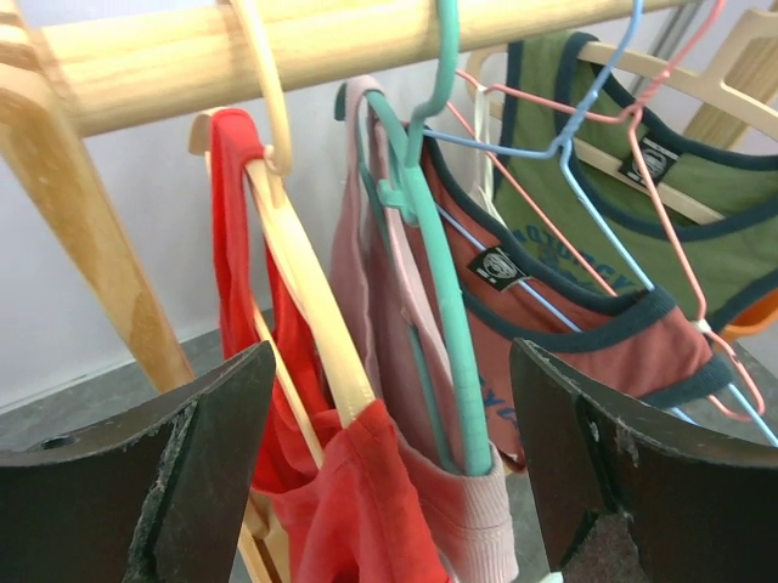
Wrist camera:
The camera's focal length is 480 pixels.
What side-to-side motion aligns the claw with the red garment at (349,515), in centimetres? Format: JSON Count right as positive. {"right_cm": -1.6}
